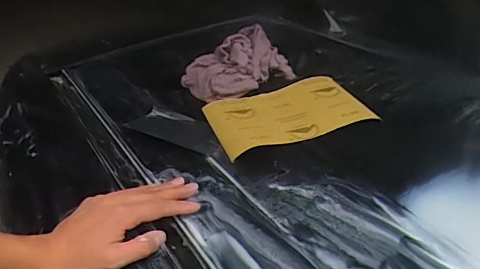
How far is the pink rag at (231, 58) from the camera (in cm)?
73.0
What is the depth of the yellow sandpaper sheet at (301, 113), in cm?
61.6
